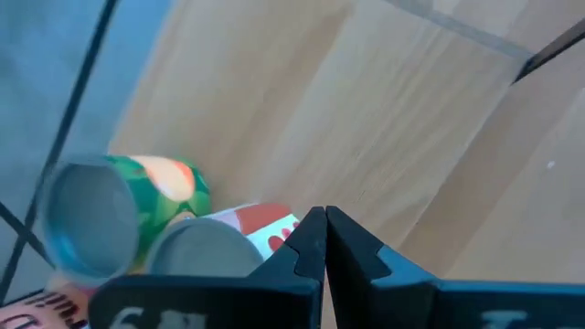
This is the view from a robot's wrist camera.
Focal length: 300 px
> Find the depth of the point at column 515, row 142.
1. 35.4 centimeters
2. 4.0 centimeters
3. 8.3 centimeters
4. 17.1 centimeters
4. 17.1 centimeters
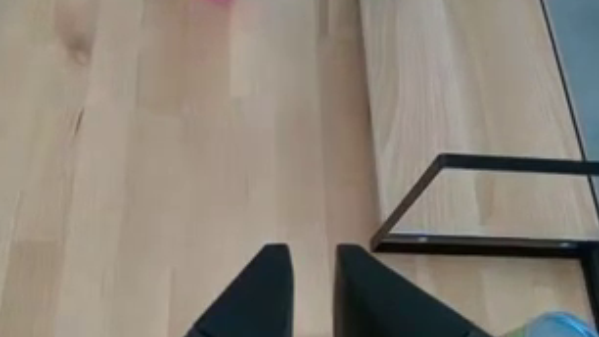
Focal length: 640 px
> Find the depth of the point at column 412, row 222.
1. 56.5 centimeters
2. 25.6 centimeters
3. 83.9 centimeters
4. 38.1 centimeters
1. 56.5 centimeters
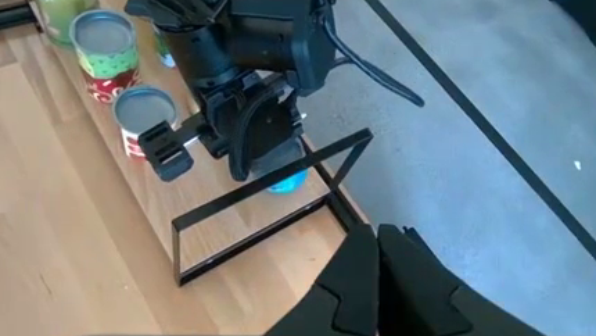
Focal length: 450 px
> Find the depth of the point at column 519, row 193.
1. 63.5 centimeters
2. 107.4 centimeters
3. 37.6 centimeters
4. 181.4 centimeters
4. 181.4 centimeters
